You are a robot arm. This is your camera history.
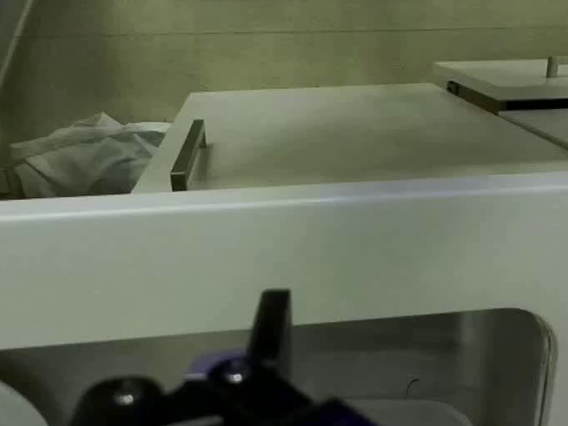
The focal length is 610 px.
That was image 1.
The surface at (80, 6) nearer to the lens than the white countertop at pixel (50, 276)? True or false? false
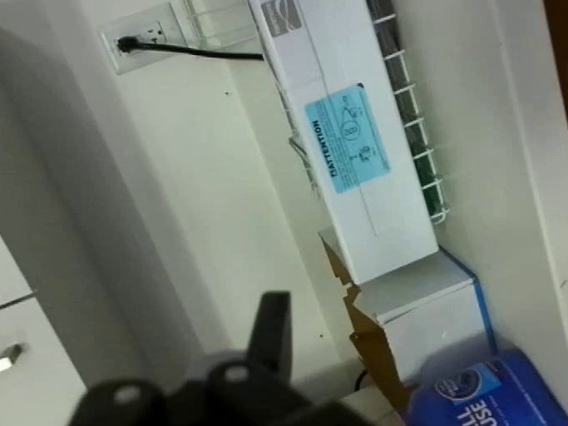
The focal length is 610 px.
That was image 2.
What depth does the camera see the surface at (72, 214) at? roughly 1032 mm
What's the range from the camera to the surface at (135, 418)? roughly 102 mm
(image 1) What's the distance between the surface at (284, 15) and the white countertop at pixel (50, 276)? roughly 941 mm
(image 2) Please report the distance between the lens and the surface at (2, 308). roughly 734 mm
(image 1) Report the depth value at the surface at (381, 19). roughly 1269 mm
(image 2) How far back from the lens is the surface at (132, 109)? roughly 1007 mm
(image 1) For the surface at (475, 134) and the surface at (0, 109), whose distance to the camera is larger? the surface at (0, 109)
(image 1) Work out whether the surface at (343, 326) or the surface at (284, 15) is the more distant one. the surface at (284, 15)
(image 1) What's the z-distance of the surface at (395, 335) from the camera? roughly 650 mm
